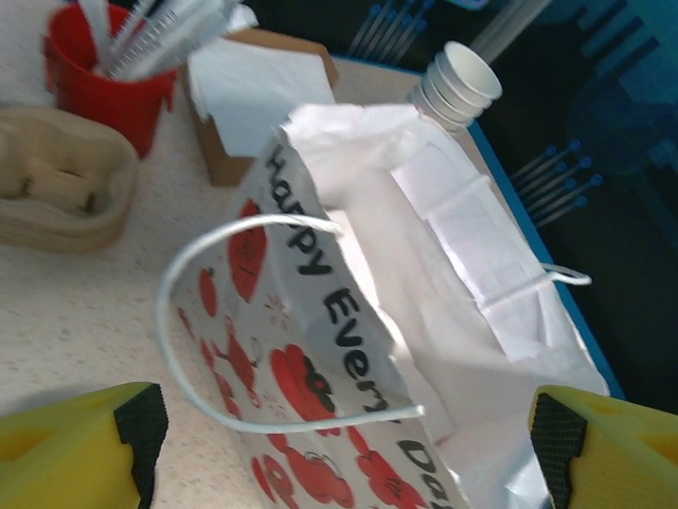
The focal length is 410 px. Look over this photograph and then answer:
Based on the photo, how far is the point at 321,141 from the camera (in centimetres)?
23.3

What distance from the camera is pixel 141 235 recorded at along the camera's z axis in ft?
1.33

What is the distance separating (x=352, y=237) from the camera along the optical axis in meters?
0.34

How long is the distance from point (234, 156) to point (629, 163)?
627mm

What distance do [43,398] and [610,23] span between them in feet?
2.94

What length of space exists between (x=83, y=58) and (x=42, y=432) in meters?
0.42

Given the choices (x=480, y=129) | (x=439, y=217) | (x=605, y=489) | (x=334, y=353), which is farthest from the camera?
(x=480, y=129)

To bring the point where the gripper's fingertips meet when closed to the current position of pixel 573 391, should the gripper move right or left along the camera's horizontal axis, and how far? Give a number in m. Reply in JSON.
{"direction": "right", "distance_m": 0.046}

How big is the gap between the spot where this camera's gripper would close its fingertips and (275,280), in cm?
12.1

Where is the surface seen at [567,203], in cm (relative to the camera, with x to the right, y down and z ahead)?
(41.8, -9.3, 74.9)

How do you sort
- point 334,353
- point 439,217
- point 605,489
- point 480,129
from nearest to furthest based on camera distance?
point 605,489, point 334,353, point 439,217, point 480,129

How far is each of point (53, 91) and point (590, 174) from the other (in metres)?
0.78

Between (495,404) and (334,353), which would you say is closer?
(334,353)

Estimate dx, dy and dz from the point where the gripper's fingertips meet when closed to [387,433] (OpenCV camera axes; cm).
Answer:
(2.0, 4.4, 8.7)

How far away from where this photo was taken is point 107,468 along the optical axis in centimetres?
7.5

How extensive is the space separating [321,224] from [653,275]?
705 millimetres

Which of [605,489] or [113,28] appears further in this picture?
[113,28]

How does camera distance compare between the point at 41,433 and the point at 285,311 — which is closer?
the point at 41,433

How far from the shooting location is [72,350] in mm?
334

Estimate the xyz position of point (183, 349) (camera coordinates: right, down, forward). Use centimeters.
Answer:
(-14.2, 8.7, 37.7)

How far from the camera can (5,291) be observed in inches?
12.97

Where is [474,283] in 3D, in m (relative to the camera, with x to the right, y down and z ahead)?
(0.090, 0.020, 0.275)

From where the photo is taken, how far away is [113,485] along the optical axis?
7.7 cm

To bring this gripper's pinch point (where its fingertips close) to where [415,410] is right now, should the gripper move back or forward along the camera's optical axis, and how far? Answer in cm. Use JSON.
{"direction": "forward", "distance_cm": 6.0}

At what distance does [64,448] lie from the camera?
0.211 ft

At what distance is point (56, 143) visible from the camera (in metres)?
0.34

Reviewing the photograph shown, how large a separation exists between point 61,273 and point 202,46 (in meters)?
0.23
